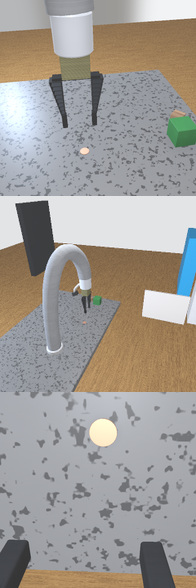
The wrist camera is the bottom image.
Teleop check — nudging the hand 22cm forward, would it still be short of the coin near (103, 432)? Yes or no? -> no
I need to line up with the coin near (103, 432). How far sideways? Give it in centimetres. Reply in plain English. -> To be in line with the coin near (103, 432), the fingertips should slide 0.6cm right.
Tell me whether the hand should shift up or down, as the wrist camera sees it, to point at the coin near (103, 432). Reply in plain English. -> As shown by the wrist cam, the gripper reaches the coin near (103, 432) in aim by moving up.
